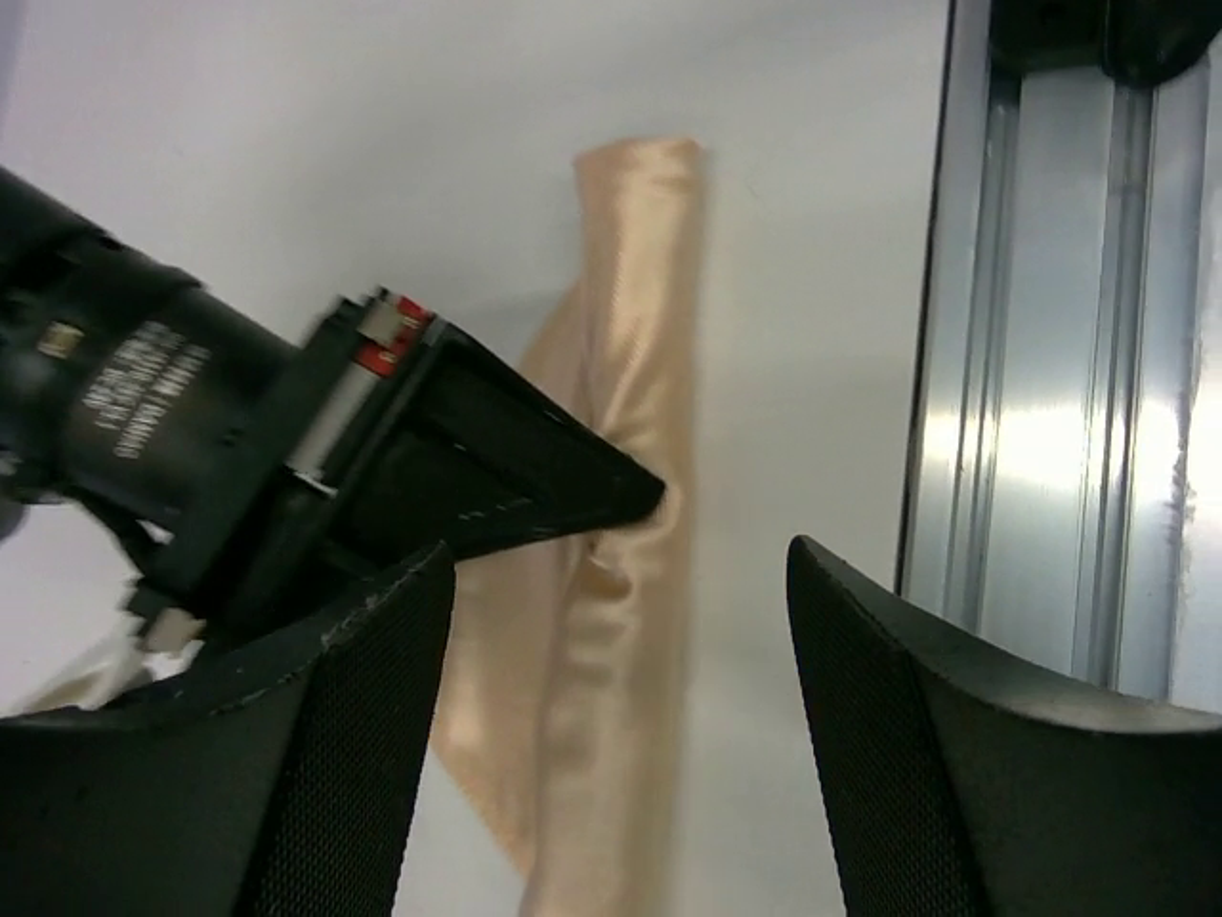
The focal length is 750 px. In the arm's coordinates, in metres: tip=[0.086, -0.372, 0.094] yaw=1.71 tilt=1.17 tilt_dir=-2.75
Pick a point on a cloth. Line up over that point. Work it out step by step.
Cloth: at (562, 686)
Going straight down, the gripper lands at: (765, 577)
Offset right in the image ≈ -0.056 m
Offset up in the image ≈ -0.032 m
Image right, in the arm's axes = (cos(yaw), sin(yaw)) = (cos(1.71), sin(1.71)) = (-0.139, 0.990)
Image up, in the arm's axes = (-sin(yaw), cos(yaw)) = (-0.990, -0.139)
Move = offset right * image right + offset up * image up = -0.056 * (-0.139, 0.990) + (-0.032) * (-0.990, -0.139) = (0.039, -0.051) m
Target = tip + move = (0.086, -0.372) + (0.039, -0.051) = (0.125, -0.423) m
Distance to move = sqrt(0.039^2 + (-0.051)^2) = 0.064 m
Lined up to begin with (within 0.02 m)? 0.064 >= 0.02, so no
